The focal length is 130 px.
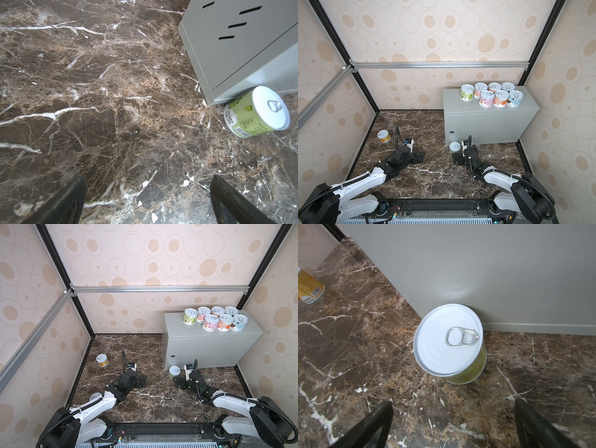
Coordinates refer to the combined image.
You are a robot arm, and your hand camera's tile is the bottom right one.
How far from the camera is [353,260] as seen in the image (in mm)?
442

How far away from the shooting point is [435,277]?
4.61 inches

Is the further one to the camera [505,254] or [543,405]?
[543,405]

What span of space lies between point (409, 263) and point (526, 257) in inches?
3.65

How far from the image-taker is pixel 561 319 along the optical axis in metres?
0.129

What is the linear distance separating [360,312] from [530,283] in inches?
13.41

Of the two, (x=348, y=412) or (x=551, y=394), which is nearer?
(x=551, y=394)

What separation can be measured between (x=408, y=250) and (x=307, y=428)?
1.011 ft

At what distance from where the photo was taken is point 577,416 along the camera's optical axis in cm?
11.6

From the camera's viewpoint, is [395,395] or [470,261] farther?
[395,395]

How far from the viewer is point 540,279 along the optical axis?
9.4 centimetres

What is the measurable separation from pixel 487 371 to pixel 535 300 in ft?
0.305

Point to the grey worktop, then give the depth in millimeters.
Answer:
(526, 272), 93 millimeters

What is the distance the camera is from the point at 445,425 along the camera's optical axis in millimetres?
152

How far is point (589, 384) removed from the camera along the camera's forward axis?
0.399 feet

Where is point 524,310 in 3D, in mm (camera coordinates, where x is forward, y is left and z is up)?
(128, -83, 25)

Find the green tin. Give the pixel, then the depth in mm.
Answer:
(448,340), 128 mm

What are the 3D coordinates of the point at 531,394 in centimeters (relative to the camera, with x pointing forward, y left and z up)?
(13.5, -9.4, -6.1)

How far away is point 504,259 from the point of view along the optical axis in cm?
8.8
